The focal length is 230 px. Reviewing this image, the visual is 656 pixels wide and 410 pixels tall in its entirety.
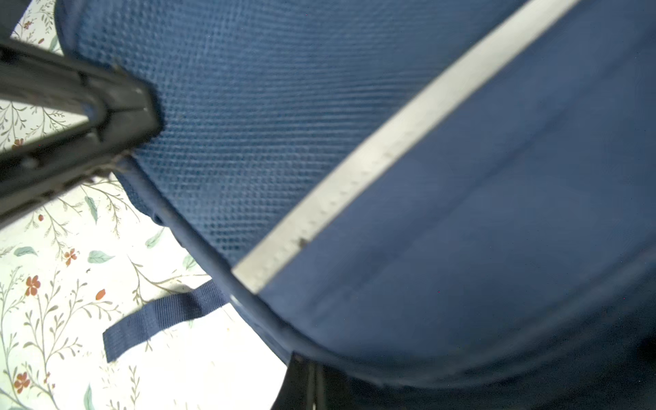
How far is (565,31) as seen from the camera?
60 mm

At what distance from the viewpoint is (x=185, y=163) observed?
2.94 inches

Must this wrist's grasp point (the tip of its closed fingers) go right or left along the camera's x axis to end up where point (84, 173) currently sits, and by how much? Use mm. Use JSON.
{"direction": "left", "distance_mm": 63}

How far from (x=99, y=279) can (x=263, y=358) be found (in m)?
0.17

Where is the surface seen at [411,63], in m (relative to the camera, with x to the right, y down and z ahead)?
(0.027, -0.037, 0.066)

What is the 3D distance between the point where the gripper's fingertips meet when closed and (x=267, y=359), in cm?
10.6

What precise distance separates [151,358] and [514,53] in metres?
0.28

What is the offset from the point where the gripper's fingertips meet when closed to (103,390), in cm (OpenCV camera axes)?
(-17.5, 9.7, 9.5)

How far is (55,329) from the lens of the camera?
0.688ft

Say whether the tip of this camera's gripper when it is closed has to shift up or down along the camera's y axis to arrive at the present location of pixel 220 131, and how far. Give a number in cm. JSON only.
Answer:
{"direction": "up", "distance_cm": 7.1}

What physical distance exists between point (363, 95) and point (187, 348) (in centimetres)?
21.8

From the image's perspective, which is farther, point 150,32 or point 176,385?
point 176,385

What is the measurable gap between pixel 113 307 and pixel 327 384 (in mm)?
236

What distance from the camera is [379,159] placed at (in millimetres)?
65

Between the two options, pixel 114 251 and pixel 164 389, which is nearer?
pixel 164 389

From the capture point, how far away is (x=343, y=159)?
0.07 metres

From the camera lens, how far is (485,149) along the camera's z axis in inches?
2.37

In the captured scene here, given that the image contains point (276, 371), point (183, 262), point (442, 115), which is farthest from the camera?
point (183, 262)

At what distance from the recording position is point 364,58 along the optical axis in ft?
0.23

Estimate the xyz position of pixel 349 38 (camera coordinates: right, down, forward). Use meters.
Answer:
(0.010, -0.047, 0.072)

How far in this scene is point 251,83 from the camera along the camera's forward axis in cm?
7.5

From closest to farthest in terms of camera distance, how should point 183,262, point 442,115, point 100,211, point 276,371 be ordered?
point 442,115 < point 276,371 < point 183,262 < point 100,211

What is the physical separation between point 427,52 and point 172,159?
84mm

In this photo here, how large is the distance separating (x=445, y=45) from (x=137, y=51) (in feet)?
0.32

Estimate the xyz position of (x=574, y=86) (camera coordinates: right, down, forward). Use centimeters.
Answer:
(6.5, -2.7, 5.8)

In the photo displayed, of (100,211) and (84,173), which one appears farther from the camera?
(100,211)

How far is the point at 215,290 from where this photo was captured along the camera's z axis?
19.0cm
